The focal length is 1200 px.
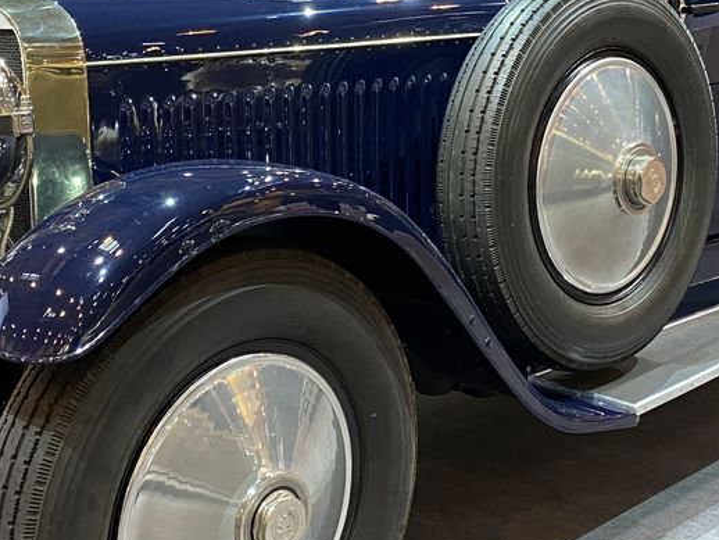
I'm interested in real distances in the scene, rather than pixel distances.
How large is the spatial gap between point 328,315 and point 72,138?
1.87 feet

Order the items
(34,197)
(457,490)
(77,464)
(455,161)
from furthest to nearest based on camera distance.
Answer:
(457,490) → (455,161) → (34,197) → (77,464)

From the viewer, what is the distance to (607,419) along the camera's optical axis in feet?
8.25

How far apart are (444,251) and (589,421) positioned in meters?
0.48

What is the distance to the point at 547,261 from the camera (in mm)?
2639

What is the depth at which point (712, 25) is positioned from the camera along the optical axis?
3200 mm

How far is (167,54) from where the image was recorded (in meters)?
2.29

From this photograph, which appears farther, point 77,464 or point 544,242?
point 544,242

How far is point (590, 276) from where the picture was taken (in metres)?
2.75

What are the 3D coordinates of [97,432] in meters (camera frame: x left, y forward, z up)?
(0.39, 1.79, -0.24)

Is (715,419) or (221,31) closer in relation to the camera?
(221,31)

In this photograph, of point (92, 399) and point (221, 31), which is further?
point (221, 31)

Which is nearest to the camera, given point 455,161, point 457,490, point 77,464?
point 77,464

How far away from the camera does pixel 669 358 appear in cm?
294

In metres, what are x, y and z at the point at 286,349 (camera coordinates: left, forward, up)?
(0.12, 2.04, -0.13)

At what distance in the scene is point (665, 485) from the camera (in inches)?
126

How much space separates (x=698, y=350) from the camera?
118 inches

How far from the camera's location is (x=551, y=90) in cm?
256

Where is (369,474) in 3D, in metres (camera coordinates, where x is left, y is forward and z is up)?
(-0.02, 2.21, -0.37)

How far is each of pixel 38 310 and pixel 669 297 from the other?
5.43ft

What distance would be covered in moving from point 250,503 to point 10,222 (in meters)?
0.66

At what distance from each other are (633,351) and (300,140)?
93 centimetres

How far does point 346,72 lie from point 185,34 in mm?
415
